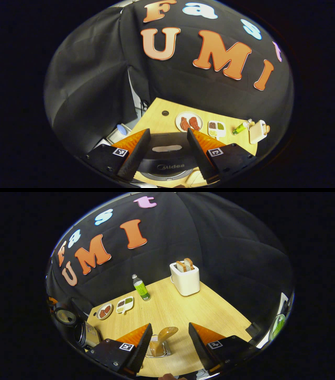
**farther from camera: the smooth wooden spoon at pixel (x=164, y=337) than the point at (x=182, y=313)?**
No.

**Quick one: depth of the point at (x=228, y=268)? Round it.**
54 centimeters.

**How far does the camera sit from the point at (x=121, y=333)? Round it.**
34 centimeters.

